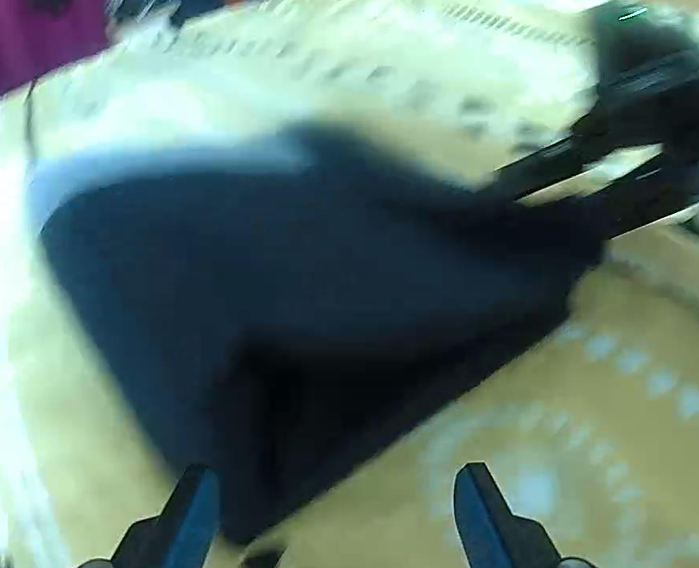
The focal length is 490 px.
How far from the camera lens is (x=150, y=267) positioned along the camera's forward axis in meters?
0.314

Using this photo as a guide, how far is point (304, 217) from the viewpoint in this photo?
36.0 cm

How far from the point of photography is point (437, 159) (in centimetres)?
49.2

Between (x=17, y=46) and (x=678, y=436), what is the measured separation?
1660 mm

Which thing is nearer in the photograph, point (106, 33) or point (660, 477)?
point (660, 477)

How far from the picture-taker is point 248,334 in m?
0.264

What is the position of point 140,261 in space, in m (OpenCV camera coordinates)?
(-0.144, -0.019, 0.320)

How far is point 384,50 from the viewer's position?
825 mm

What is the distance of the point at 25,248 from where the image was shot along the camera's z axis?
0.421 meters

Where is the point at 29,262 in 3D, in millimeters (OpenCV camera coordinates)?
(-303, -31, 398)

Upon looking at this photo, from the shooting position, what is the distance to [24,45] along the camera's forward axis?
1101 millimetres

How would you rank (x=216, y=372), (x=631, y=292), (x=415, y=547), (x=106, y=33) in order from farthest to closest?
(x=106, y=33), (x=631, y=292), (x=216, y=372), (x=415, y=547)

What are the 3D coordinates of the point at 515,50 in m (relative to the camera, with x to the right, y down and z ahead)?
(0.273, -0.397, 0.724)

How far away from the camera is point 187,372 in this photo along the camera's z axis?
25.5 cm

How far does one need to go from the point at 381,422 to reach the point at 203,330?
112mm

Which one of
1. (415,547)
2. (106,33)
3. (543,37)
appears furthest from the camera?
(106,33)

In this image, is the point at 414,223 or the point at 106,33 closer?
the point at 414,223

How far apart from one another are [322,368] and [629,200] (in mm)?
219

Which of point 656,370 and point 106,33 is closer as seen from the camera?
point 656,370

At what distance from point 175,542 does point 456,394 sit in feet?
0.655

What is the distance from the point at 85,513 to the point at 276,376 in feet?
0.411

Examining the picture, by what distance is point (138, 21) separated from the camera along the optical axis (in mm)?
1343

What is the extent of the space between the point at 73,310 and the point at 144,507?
0.172 m
